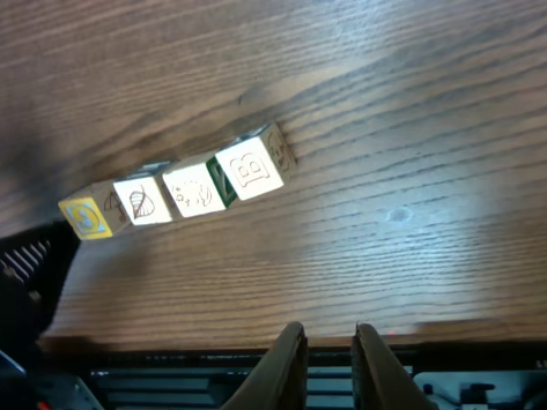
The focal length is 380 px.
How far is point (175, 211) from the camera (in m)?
0.238
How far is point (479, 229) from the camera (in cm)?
22.7
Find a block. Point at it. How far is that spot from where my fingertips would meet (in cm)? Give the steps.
Where the fingertips would meet: at (326, 344), depth ≈ 9.5 cm
Block: at (257, 162), depth ≈ 20.1 cm
Forward = object depth - fingertip depth = 20.1 - 9.5 = 10.6 cm
Right of the fingertips ≈ -3.7 cm
Down from the fingertips ≈ -5.8 cm
Distance = √(forward² + right² + down²) = √(10.6² + (-3.7)² + (-5.8)²) = 12.6 cm
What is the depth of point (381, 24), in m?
0.186
